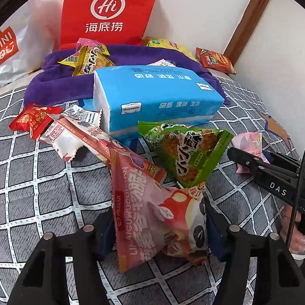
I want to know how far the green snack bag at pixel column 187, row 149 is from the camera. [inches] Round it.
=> About 5 in.
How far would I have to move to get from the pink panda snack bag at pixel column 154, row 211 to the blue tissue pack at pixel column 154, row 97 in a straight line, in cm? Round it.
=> My estimate is 10 cm.
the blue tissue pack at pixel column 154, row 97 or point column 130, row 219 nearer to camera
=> Point column 130, row 219 is closer.
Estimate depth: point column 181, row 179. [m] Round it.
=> About 0.13 m.
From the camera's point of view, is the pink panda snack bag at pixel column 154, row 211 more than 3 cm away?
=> Yes.
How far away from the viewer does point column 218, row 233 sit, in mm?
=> About 68 mm from the camera.
